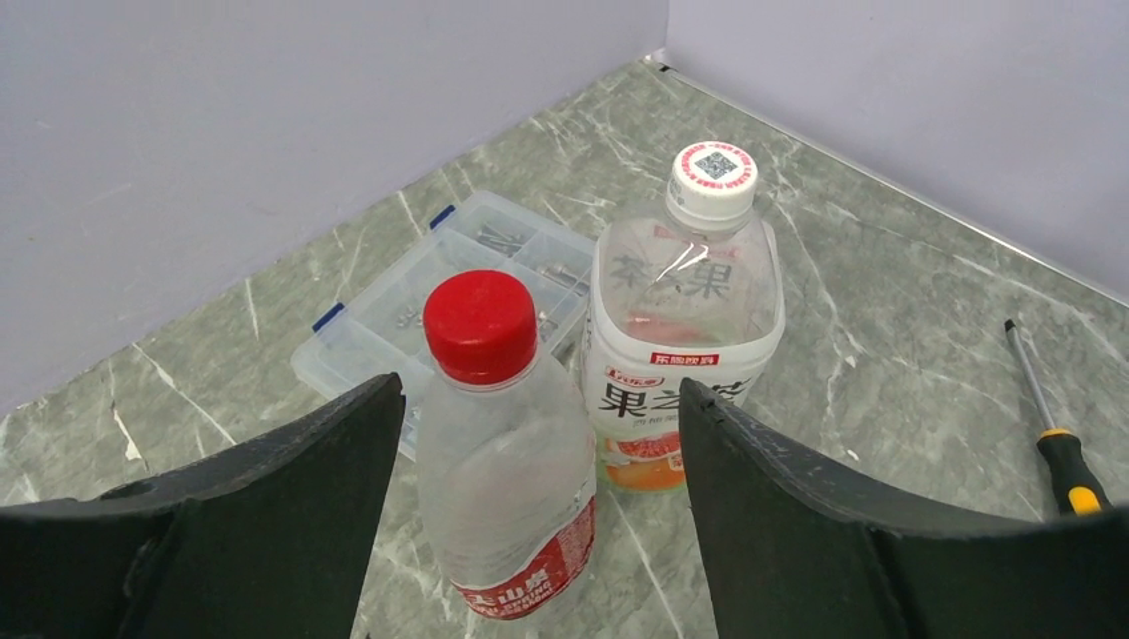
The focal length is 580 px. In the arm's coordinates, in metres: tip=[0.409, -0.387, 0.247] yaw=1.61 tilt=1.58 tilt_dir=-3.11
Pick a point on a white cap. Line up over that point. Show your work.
White cap: pixel (711, 187)
Where the gripper would land: (549, 520)
Error right in the image ~ 0.056 m
Error up in the image ~ 0.076 m
Image right, in the arm's axes = (cos(yaw), sin(yaw)) = (cos(1.61), sin(1.61)) = (-0.039, 0.999)
Image up, in the arm's axes = (-sin(yaw), cos(yaw)) = (-0.999, -0.039)
Move = error right * image right + error up * image up = 0.056 * (-0.039, 0.999) + 0.076 * (-0.999, -0.039) = (-0.078, 0.053) m
New position = tip + move = (0.409, -0.387) + (-0.078, 0.053) = (0.331, -0.334) m
Length of the move = sqrt((-0.078)**2 + 0.053**2) = 0.094 m
Already lined up (within 0.02 m)? 0.094 >= 0.02, so no
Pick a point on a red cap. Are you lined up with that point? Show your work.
Red cap: pixel (479, 318)
Where the gripper would land: (549, 520)
Error right in the image ~ -0.016 m
Error up in the image ~ 0.019 m
Image right, in the arm's axes = (cos(yaw), sin(yaw)) = (cos(1.61), sin(1.61)) = (-0.039, 0.999)
Image up, in the arm's axes = (-sin(yaw), cos(yaw)) = (-0.999, -0.039)
Move = error right * image right + error up * image up = -0.016 * (-0.039, 0.999) + 0.019 * (-0.999, -0.039) = (-0.018, -0.017) m
New position = tip + move = (0.409, -0.387) + (-0.018, -0.017) = (0.391, -0.404) m
Length of the move = sqrt((-0.018)**2 + (-0.017)**2) = 0.025 m
Lined up (within 0.02 m)? 0.025 >= 0.02, so no
